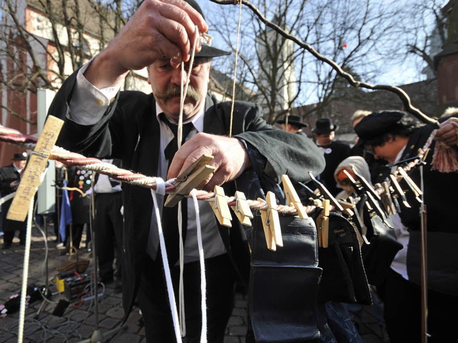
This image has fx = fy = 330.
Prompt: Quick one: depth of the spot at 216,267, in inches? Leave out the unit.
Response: 35.6

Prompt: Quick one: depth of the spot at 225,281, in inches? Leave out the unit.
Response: 36.4

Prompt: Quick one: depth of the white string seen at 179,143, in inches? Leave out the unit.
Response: 21.5

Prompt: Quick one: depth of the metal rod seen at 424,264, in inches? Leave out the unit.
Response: 35.8

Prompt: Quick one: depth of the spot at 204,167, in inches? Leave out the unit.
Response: 16.4

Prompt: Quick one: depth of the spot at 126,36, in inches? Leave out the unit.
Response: 21.5

